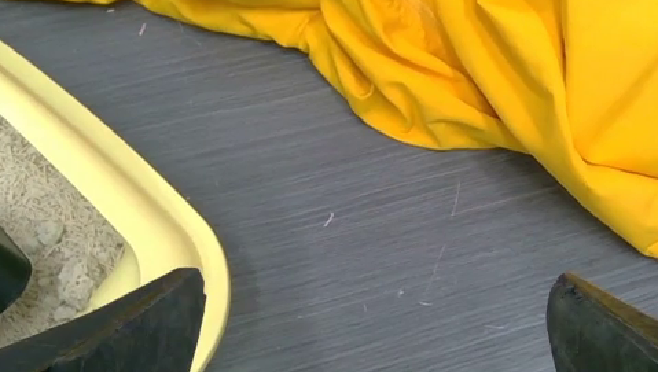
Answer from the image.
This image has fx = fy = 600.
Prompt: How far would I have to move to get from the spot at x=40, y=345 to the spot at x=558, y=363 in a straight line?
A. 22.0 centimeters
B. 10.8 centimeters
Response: B.

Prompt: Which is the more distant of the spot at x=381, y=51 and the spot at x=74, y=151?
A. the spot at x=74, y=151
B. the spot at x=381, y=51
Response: B.

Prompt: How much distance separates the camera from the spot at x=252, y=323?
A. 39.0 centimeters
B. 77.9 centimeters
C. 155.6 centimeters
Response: A.

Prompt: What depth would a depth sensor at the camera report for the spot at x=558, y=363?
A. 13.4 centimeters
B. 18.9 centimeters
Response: A.

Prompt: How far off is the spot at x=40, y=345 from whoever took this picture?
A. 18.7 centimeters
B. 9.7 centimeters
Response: B.

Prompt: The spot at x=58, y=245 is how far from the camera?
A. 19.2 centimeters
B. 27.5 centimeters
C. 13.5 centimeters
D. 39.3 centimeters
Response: D.

